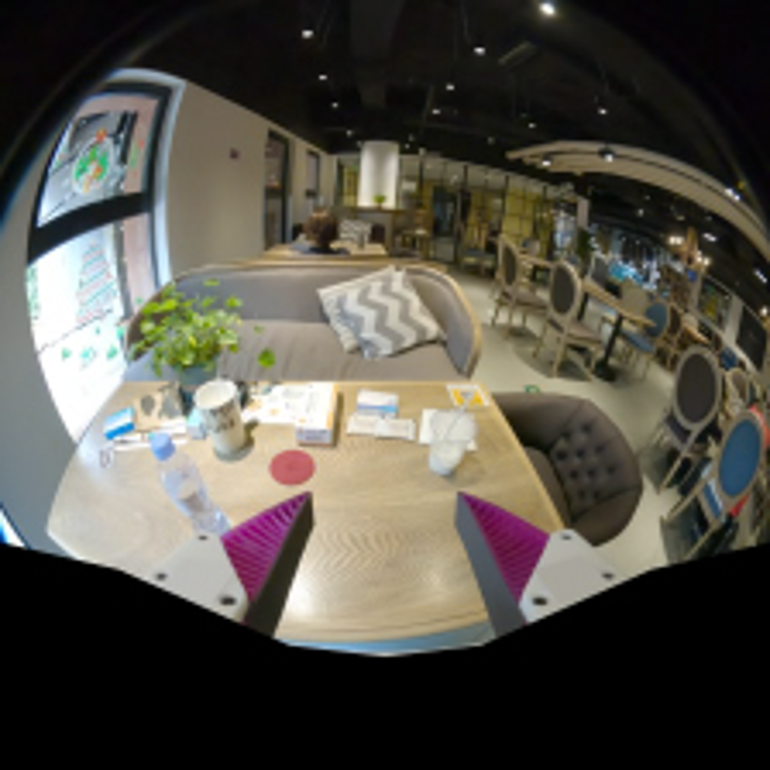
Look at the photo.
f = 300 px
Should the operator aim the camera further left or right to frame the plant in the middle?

left

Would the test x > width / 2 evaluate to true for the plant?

no

